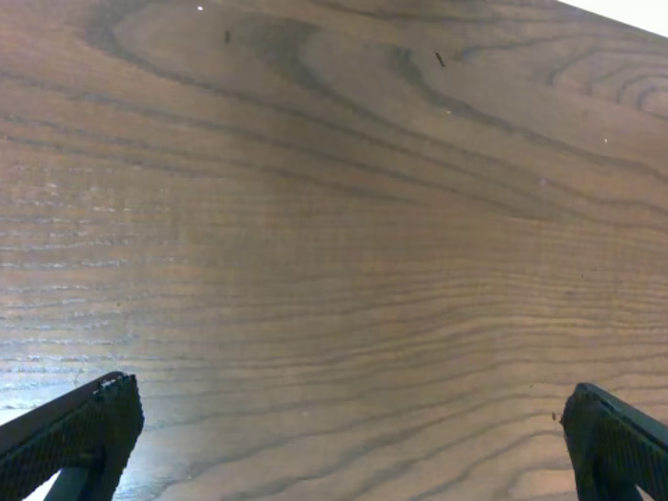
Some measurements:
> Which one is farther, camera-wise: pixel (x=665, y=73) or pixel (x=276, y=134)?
Pixel (x=665, y=73) is the farther one.
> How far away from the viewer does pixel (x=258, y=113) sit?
The camera is 260 mm from pixel (x=258, y=113).
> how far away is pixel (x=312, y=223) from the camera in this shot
I'd say 268 mm.
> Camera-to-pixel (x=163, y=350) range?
Looks like 244 mm.
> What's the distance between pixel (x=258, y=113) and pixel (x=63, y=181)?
It's about 107 mm.
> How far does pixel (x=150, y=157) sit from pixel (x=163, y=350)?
My estimate is 103 mm.
